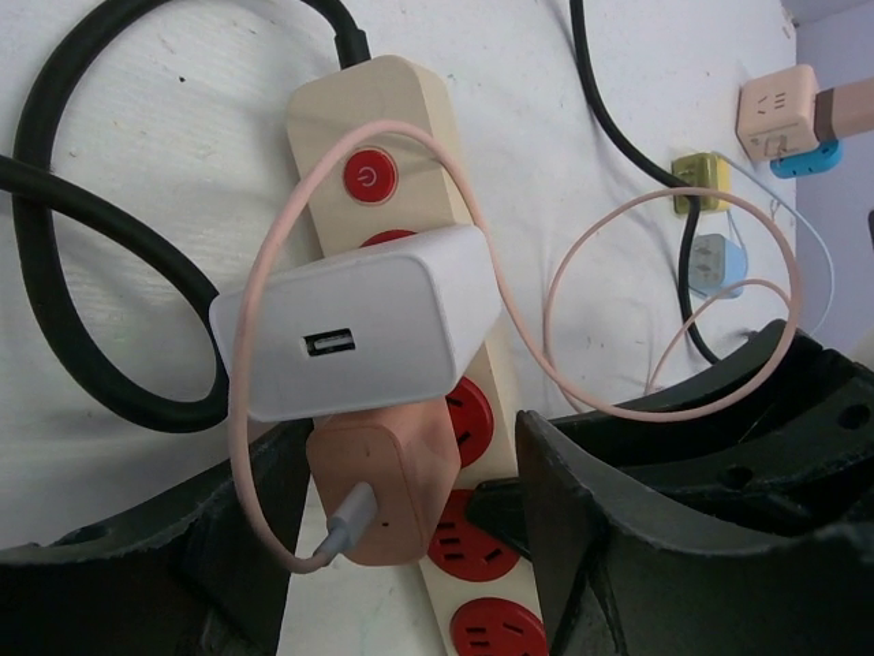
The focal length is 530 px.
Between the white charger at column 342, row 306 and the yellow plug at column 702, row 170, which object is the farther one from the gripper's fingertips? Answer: yellow plug
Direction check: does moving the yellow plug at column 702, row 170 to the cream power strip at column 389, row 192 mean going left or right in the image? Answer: left
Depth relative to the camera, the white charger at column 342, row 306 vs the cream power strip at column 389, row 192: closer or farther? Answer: closer
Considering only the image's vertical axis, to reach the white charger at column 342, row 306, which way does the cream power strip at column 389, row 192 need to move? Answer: down
